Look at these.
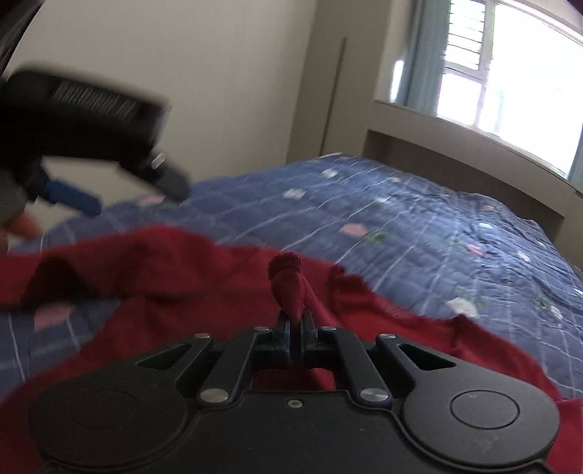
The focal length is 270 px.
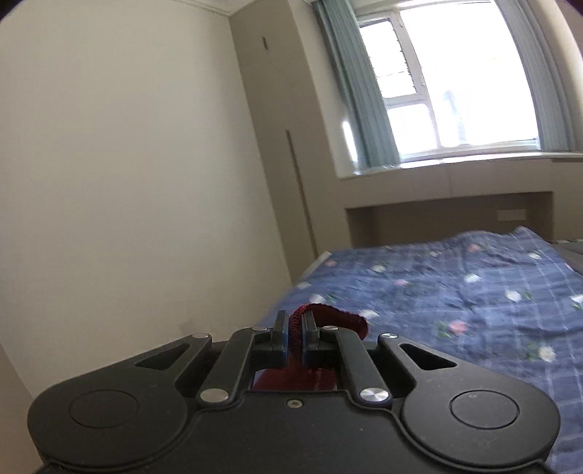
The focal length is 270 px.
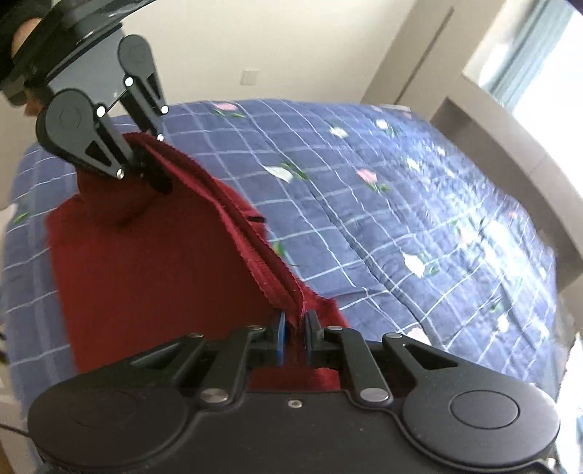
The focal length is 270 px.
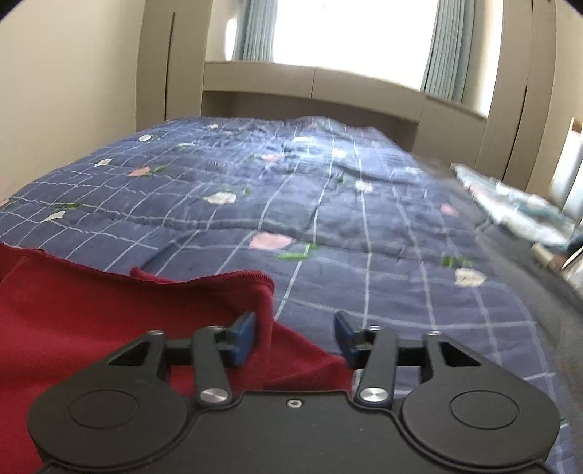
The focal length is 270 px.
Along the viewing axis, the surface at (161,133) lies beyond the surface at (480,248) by 41.0 centimetres.
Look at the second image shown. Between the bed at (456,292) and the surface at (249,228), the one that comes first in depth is the bed at (456,292).
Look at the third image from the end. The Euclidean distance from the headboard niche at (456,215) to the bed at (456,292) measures 105.1 centimetres.
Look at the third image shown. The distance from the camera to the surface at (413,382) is 6.0 centimetres.
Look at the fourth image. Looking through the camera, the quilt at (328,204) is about 40.3 centimetres away.
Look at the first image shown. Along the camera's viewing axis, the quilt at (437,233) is 54.3 centimetres out.
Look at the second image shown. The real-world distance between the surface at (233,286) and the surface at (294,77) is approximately 143.2 centimetres.
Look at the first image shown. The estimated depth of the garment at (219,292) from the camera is 26.2 centimetres.
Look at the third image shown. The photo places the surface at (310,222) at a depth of 42.0 centimetres.
